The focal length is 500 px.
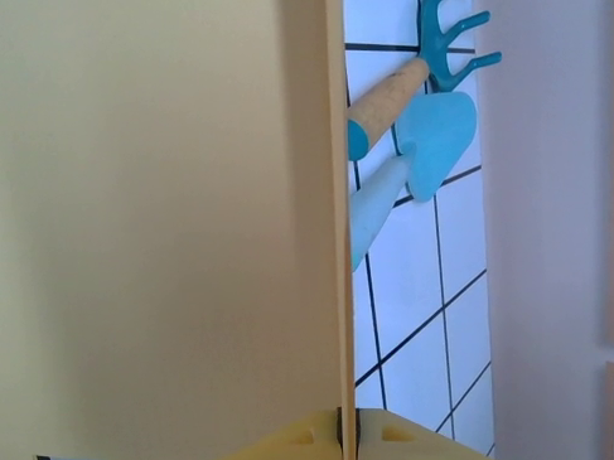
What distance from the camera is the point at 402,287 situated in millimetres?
348

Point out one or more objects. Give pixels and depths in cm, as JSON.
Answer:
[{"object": "trowel", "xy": [440, 139], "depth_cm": 35.1}]

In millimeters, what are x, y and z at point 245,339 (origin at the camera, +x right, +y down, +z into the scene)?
(-19, 34, 154)

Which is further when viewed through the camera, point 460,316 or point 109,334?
point 460,316

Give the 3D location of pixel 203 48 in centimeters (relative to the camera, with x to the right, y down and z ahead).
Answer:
(-2.8, -5.0, 14.2)

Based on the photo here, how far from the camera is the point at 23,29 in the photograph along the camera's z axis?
0.489 ft

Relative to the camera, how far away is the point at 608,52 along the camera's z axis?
0.398 meters

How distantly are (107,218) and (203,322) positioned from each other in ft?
0.141

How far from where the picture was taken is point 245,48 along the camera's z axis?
0.141 metres

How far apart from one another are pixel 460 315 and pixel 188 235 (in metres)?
0.332

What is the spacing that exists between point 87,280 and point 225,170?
5.9 cm

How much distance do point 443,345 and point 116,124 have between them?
12.91 inches

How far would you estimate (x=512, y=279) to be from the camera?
0.490 m

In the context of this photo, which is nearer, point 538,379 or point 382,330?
point 382,330

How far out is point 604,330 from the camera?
452 millimetres

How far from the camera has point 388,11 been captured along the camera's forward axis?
1.050 feet

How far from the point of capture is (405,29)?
0.337 metres

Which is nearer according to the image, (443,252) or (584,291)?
(443,252)
